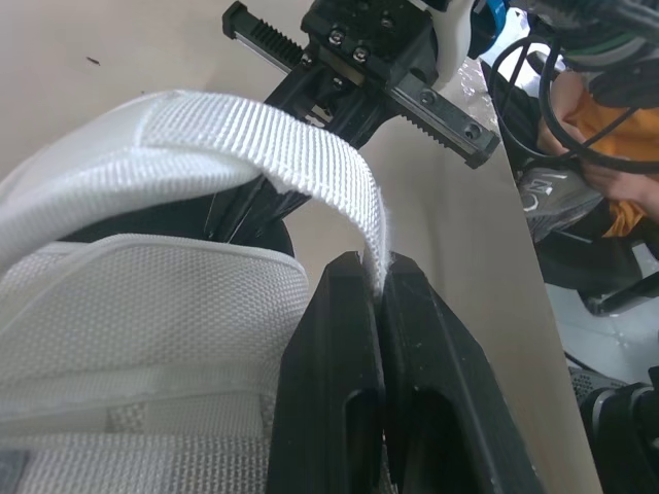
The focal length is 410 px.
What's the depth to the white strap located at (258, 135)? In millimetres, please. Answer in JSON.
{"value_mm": 70}
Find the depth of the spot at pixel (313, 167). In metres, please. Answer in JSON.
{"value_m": 0.072}
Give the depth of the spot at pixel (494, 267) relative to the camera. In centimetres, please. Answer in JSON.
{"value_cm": 22.3}
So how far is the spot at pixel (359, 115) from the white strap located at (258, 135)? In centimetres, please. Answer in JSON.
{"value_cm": 8.8}
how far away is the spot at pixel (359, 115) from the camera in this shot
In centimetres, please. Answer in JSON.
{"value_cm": 15.0}
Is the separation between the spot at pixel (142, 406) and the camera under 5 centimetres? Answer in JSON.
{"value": false}
